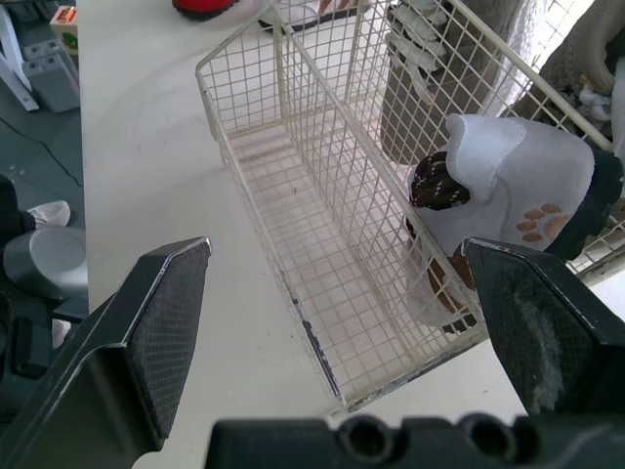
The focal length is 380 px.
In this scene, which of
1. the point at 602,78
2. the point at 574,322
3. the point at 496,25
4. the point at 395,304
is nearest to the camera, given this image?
the point at 574,322

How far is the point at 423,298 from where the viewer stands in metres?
0.209

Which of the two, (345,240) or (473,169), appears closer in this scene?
(473,169)

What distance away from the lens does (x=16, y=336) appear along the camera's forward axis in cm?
34.6

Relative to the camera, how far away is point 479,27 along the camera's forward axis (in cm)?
19.5

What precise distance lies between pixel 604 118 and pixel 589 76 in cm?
1.7

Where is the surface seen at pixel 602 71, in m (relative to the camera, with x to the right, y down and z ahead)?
(0.109, -0.059, 0.140)

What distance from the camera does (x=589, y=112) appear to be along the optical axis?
0.151 metres

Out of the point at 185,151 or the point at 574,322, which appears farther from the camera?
the point at 185,151

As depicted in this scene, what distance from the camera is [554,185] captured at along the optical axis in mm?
134

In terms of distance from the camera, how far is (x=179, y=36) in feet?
1.512

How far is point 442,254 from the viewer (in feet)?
0.559

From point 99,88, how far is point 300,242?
0.954 feet

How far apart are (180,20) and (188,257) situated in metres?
0.495

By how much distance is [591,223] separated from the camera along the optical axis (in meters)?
0.137

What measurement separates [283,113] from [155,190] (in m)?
0.142

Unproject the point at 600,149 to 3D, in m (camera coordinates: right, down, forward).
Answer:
(0.114, -0.032, 0.146)

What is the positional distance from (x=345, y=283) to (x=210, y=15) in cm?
37.7

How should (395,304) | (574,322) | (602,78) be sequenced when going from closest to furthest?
(574,322) → (602,78) → (395,304)

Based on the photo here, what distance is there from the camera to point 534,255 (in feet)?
0.251

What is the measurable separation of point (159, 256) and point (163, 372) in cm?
2.3

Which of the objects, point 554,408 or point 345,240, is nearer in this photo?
point 554,408

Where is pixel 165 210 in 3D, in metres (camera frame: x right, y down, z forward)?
(-0.133, -0.019, 0.347)
